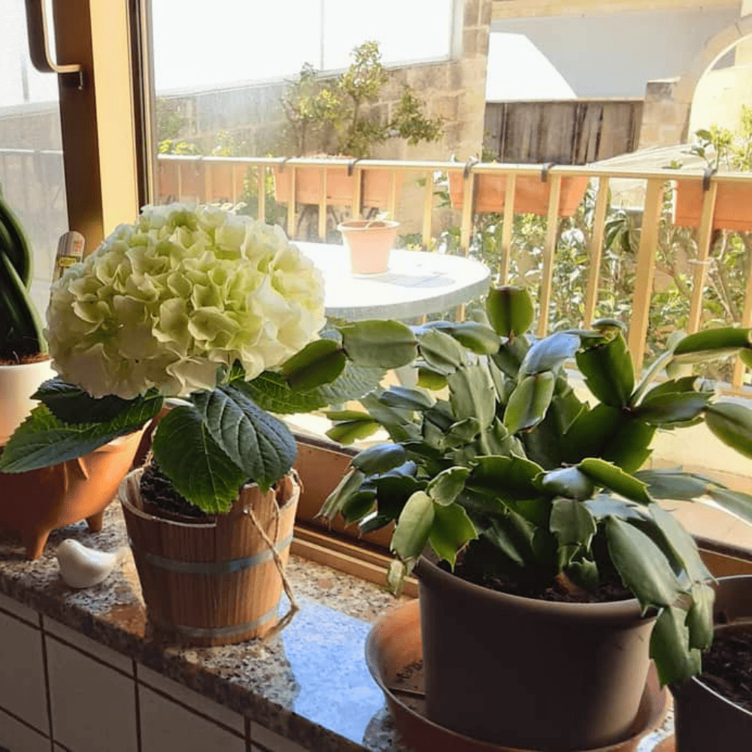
* **the plant pot rim at (x=535, y=603) range from camera:** 897mm
* **the spot at pixel (x=545, y=13) range from camera:** 1093mm
* **distance camera to the white hydrangea flower:** 957mm
* **the wooden bucket planter at (x=212, y=565) distance from viewpoint:** 1064mm
* **the white ceramic bird figurine depth value:** 1221mm
* **viewer distance to the spot at pixel (x=56, y=327):** 989mm
* **spatial distance the wooden bucket planter at (x=212, y=565) to the white ceramic bird figurine at (x=86, y=563):** 208mm
